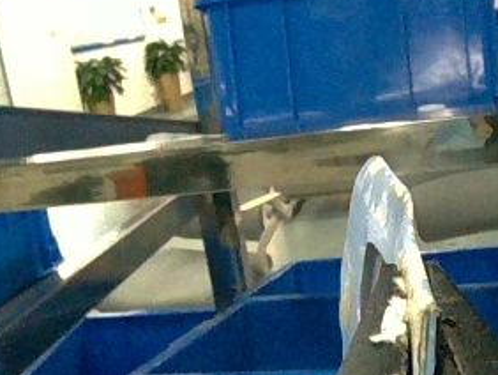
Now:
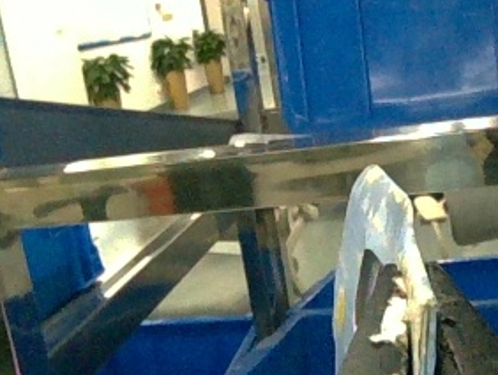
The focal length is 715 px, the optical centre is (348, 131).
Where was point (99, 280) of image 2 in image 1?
[57, 269]
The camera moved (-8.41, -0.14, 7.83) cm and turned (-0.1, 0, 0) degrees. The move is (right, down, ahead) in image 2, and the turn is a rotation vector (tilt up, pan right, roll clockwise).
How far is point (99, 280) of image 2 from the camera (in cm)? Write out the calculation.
In image 1: (57, 269)
Lens distortion: small
Corrected for the turn = (57, 269) rotated by (0.1, 0, 0) degrees = (57, 268)
Shift in x = 57 - 99 = -42 px
Pixels from centre = 57 - 348 = -291 px
Depth = (focal length · move right - pixels from centre · move ahead) / shift = (715 · (-8.41) - (-291) · 7.83) / (-42) = (-6013.15 - (-2278.53)) / (-42) = -3734.62 / (-42) = 88.9 cm
